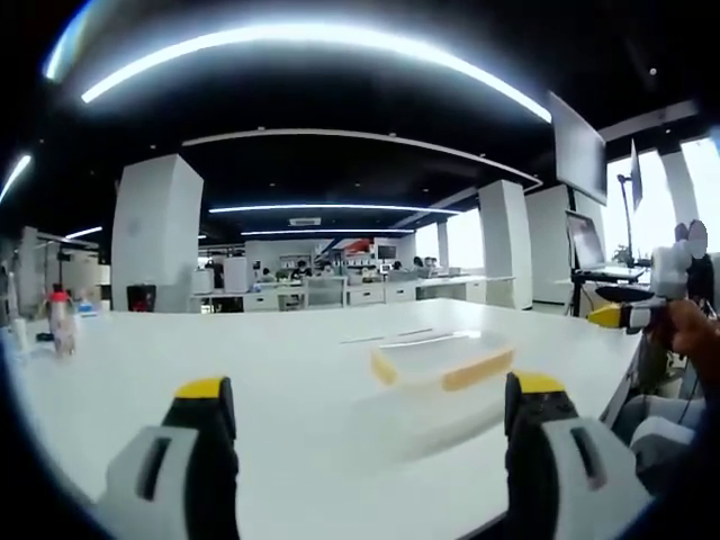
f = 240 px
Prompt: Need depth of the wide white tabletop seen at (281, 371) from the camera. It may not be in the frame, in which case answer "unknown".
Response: 1.4 feet

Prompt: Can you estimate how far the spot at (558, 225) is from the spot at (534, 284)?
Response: 5.0 feet

